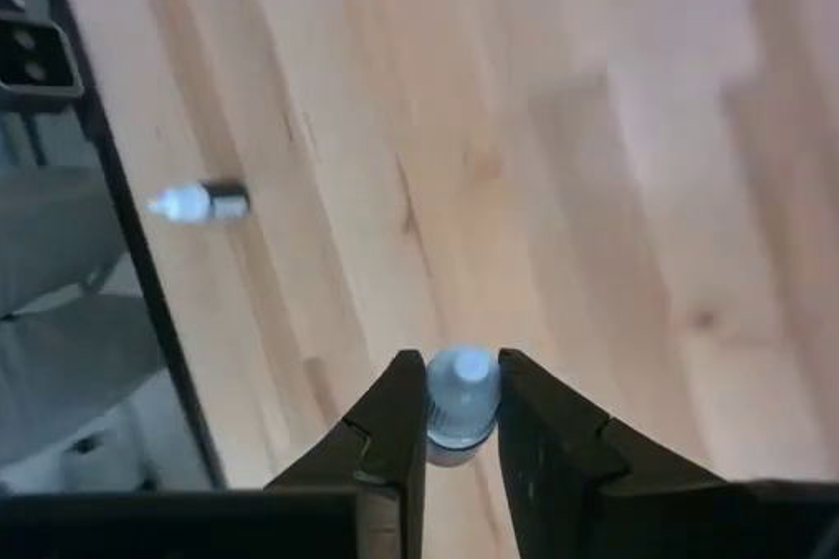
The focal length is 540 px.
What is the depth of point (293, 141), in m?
0.254
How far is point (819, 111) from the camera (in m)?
0.155
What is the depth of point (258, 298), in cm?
28.8
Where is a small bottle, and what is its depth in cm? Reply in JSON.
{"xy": [202, 200], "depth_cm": 25.3}
